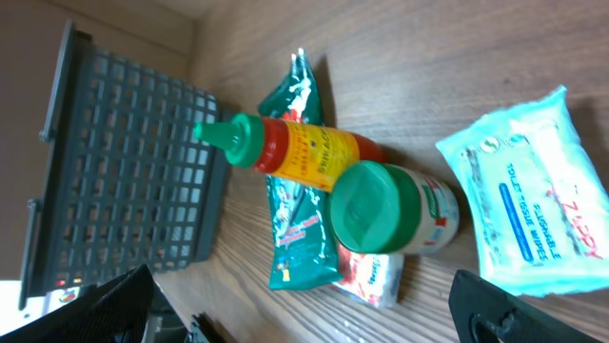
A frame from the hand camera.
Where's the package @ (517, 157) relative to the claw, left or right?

right

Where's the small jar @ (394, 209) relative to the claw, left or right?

right

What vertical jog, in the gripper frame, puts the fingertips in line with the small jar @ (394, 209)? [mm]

down by 34 millimetres

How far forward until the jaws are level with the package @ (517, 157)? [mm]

110 millimetres

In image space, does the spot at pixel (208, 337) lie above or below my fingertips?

below

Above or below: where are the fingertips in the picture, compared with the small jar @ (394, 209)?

below

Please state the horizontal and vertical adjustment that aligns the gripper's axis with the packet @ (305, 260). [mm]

right by 3 millimetres, down by 151 millimetres

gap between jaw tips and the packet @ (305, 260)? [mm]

240 millimetres

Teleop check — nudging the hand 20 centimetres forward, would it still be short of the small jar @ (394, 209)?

no

